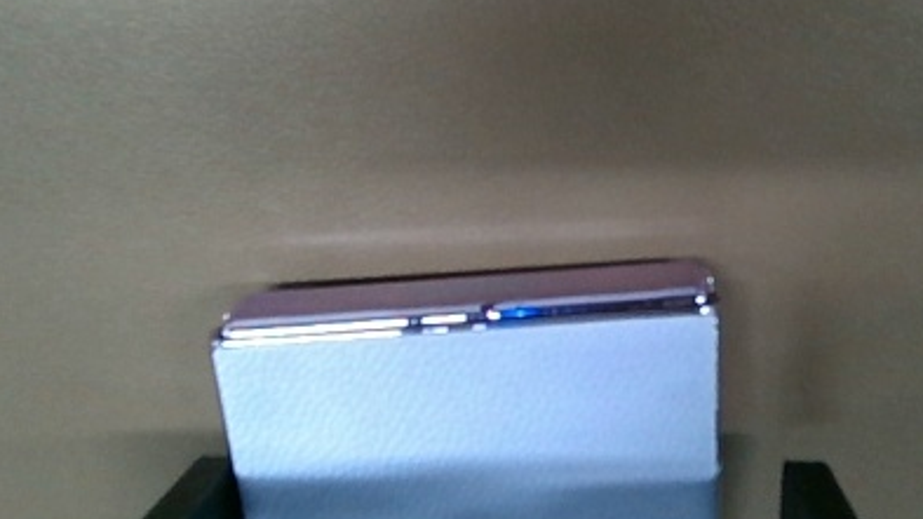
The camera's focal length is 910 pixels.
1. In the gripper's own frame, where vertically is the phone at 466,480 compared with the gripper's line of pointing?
1.3 centimeters up
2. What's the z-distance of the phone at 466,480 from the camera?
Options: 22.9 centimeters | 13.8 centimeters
13.8 centimeters
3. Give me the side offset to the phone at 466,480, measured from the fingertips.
0.7 centimeters to the left
